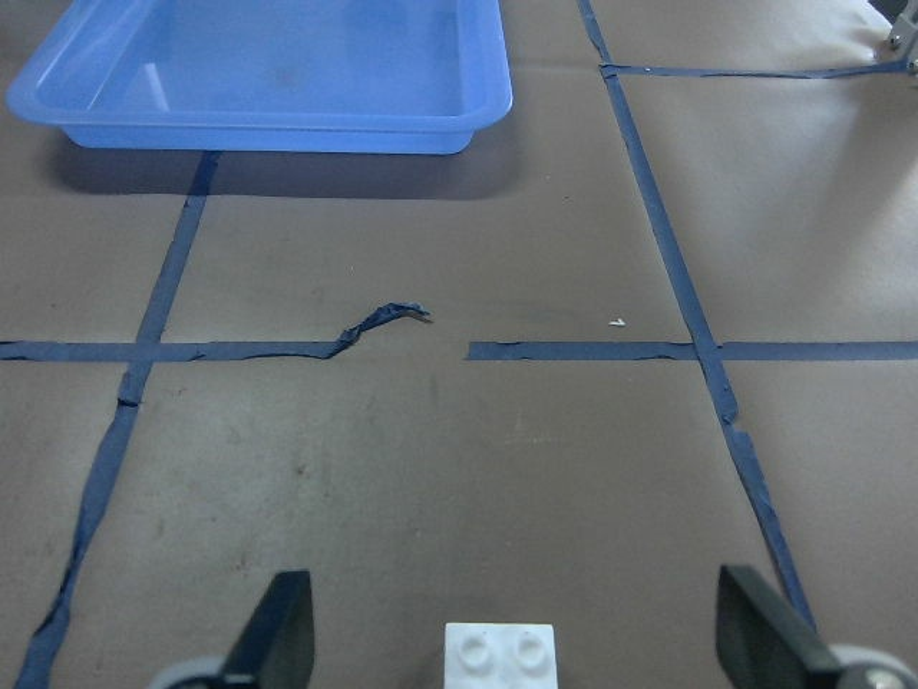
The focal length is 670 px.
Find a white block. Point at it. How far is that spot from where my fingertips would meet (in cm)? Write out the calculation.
Where the fingertips would meet: pixel (510, 584), depth ≈ 16.0 cm
White block: pixel (485, 656), depth ≈ 18.6 cm
Forward = object depth - fingertip depth = 18.6 - 16.0 = 2.6 cm
Right of the fingertips ≈ -0.5 cm
Down from the fingertips ≈ 2.9 cm
Straight-line distance = √(forward² + right² + down²) = √(2.6² + (-0.5)² + 2.9²) = 3.9 cm
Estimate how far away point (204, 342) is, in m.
0.28
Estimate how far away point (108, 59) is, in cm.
41.5
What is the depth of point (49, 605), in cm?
21.1
